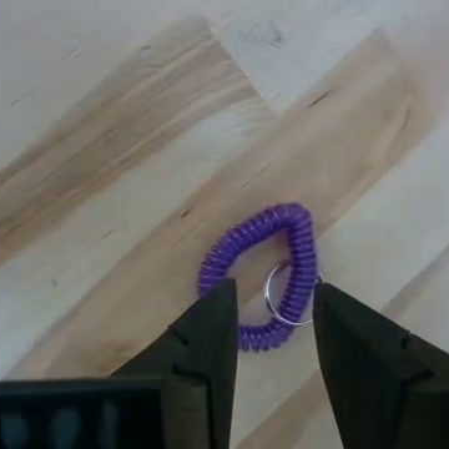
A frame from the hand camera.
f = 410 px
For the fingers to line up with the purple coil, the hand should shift 0.003 m to the right.
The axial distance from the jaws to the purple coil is 0.034 m.
